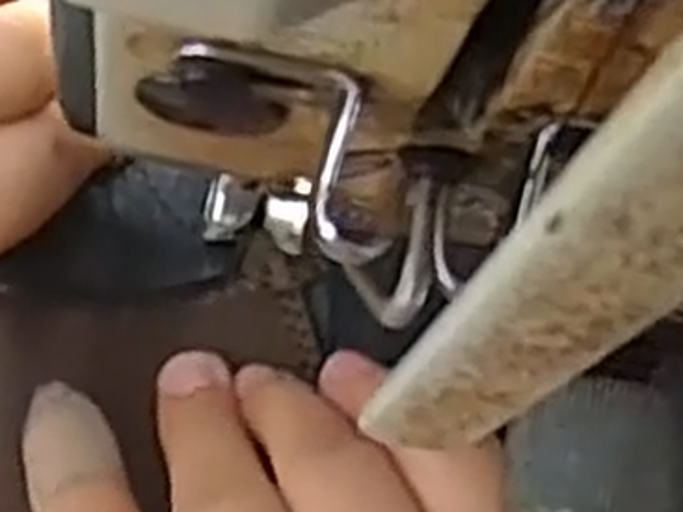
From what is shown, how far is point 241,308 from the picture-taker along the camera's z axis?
28.9cm

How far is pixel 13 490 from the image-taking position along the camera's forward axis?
26.1cm

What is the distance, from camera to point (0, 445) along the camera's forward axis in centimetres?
26.5

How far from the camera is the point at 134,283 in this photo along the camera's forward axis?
286 millimetres

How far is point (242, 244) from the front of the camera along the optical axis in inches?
11.40

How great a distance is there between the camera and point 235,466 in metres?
0.248

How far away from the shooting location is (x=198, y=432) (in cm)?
25.9

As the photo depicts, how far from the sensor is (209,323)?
28.7cm

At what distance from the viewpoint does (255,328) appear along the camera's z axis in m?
0.286
